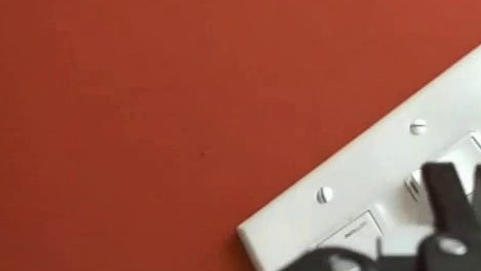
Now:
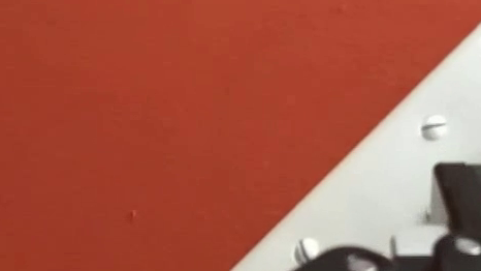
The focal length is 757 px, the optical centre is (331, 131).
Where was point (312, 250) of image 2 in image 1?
[328, 198]
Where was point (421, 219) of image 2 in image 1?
[400, 185]
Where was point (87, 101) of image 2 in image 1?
[178, 68]
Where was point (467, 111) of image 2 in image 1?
[440, 119]
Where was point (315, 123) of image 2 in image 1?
[339, 110]
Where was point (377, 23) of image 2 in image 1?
[390, 47]
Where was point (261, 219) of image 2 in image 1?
[296, 170]
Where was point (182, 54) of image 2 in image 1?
[250, 45]
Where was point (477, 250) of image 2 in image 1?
on the gripper
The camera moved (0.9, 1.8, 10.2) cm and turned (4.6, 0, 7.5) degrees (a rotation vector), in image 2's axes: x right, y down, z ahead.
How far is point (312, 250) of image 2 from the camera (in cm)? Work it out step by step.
Match in image 1: (328, 198)
Lens distortion: small
Corrected for the turn = (328, 198) rotated by (-4.6, 0, -7.5) degrees = (341, 259)
Disparity in x = 341 - 312 = 29 px
Pixels from centre = 341 - 331 = 10 px
Depth = (focal length · move right - pixels from centre · move ahead) / disparity = (757 · 0.9 - 10 · 10.2) / 29 = (681.3 - 102) / 29 = 579.3 / 29 = 20.0 cm
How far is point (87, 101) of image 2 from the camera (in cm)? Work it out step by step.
Match in image 1: (178, 68)
Lens distortion: small
Corrected for the turn = (178, 68) rotated by (-4.6, 0, -7.5) degrees = (175, 149)
Disparity in x = 175 - 87 = 88 px
Pixels from centre = 175 - 331 = -156 px
Depth = (focal length · move right - pixels from centre · move ahead) / disparity = (757 · 0.9 - (-156) · 10.2) / 88 = (681.3 - (-1591.2)) / 88 = 2272.5 / 88 = 25.8 cm
